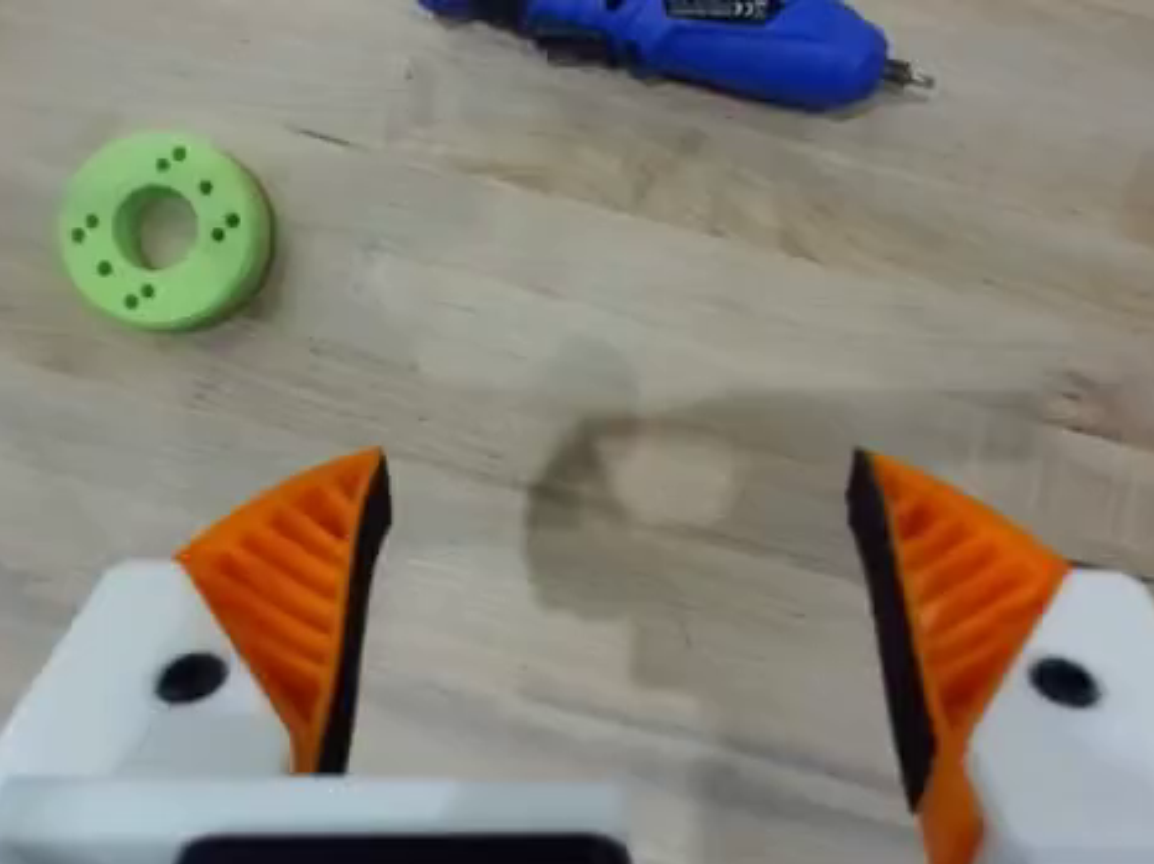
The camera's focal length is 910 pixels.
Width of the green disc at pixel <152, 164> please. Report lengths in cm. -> 9.2 cm
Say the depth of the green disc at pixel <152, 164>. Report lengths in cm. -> 40.2 cm
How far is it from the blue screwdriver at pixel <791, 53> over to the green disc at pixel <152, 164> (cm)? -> 28.3 cm
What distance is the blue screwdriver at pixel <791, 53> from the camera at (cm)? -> 38.0 cm
